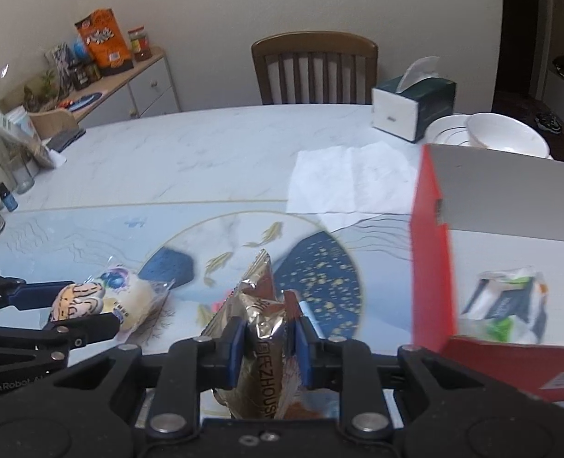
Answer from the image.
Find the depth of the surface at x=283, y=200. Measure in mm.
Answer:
Its depth is about 434 mm.
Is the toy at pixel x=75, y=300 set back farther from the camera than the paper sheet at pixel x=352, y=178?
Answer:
nope
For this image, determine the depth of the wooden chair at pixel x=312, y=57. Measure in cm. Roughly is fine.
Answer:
Maybe 114 cm.
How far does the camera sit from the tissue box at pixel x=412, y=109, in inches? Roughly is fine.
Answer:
The depth is 19 in.
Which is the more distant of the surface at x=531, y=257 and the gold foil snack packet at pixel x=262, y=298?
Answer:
That's the surface at x=531, y=257.
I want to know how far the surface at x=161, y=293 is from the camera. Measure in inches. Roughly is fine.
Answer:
The surface at x=161, y=293 sits about 13 in away.
